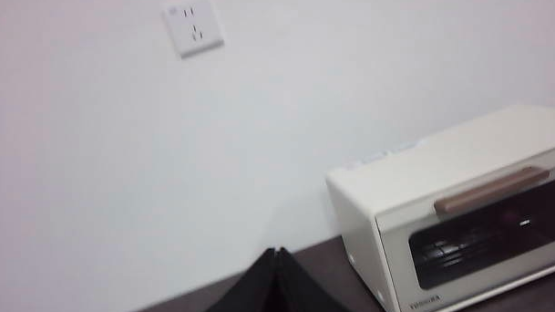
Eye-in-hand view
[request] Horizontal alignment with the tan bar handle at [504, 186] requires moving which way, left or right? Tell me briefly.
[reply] Right, no doubt.
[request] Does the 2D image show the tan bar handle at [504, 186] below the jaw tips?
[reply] No.
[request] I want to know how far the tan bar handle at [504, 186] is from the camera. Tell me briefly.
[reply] Looks like 483mm.
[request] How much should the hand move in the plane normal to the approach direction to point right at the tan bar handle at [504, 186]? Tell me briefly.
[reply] It's 265mm right and 107mm down in the gripper's frame.
